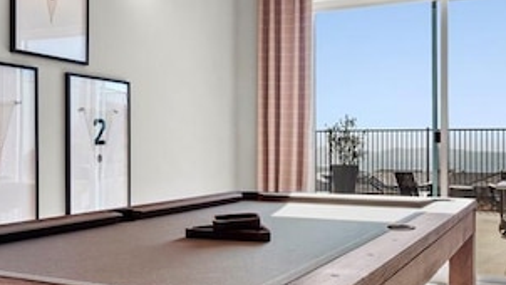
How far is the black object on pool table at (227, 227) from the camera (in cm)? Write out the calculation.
Edges: (185, 229), (269, 230)
True size ~ 27.1 cm
Size in pixels = sqrt((269 - 185)**2 + (230 - 229)**2) = 84 px
Focal length ~ 590 px
Depth = focal length * true size / size in pixels = 590 * 27.1 / 84 = 190.3 cm
